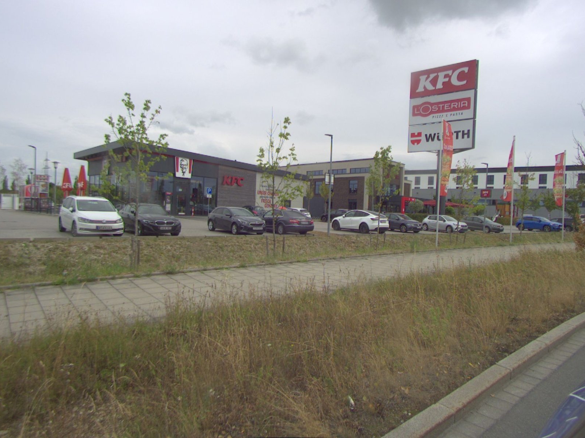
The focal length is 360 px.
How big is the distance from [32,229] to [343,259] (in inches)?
594

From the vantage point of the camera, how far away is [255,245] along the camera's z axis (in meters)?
17.1

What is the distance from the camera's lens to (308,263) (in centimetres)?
905

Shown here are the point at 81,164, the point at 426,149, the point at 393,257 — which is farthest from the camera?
the point at 426,149

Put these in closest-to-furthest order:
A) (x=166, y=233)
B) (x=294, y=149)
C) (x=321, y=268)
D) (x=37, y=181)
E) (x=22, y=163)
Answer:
(x=321, y=268), (x=294, y=149), (x=166, y=233), (x=37, y=181), (x=22, y=163)

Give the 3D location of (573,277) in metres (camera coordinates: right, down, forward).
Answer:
(6.33, 1.26, 8.22)

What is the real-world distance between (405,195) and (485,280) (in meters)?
49.5

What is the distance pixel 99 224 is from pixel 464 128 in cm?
4330

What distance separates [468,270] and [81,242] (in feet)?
42.3

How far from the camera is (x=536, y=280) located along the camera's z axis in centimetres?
757

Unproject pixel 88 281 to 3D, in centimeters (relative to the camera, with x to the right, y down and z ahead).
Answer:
(-352, 103, 625)

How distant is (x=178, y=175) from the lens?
36.0 meters

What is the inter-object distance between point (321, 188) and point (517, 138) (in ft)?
81.3

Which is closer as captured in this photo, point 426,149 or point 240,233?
point 240,233

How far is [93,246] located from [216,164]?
2671 centimetres

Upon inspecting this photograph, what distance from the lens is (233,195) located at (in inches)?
1617

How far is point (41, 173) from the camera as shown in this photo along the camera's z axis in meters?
38.5

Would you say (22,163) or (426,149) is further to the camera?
(22,163)

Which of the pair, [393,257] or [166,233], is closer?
[393,257]

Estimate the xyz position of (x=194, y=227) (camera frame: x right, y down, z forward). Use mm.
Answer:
(-6046, 518, 22353)

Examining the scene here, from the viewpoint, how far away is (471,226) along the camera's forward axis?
34.1 m

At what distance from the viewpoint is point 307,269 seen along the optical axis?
825cm

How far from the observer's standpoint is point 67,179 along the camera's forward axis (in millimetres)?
35195
